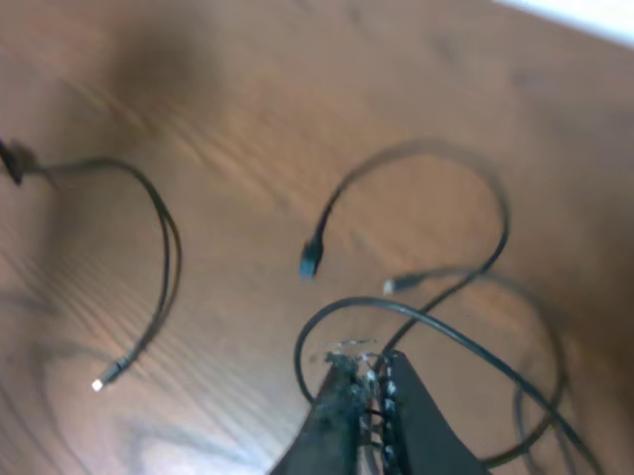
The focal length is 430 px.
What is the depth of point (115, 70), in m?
0.472
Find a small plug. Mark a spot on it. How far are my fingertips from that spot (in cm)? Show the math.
Where the fingertips would meet: at (358, 392), depth ~ 9.5 cm
Small plug: at (312, 252), depth ~ 36.8 cm
Forward = object depth - fingertip depth = 36.8 - 9.5 = 27.3 cm
Right of the fingertips ~ -4.0 cm
Down from the fingertips ~ -2.0 cm
Total distance = sqrt(forward**2 + right**2 + down**2) = sqrt(27.3**2 + (-4.0)**2 + (-2.0)**2) = 27.7 cm
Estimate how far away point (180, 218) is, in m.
0.394
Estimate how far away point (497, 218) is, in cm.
37.3
